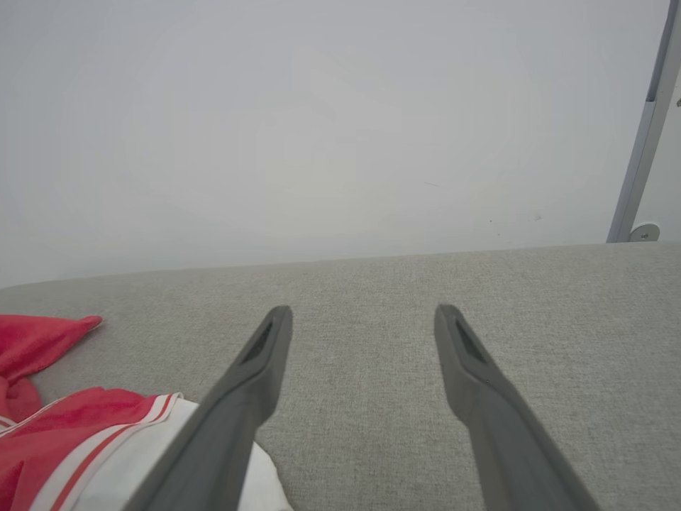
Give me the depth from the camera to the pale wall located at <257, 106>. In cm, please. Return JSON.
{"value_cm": 45.8}
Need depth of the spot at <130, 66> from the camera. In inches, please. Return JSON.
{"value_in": 17.7}
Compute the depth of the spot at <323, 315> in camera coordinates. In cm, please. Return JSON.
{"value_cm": 31.6}
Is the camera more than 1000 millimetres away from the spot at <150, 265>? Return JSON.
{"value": false}
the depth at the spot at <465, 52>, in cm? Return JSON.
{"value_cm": 39.6}
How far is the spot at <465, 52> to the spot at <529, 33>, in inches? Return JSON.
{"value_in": 2.8}
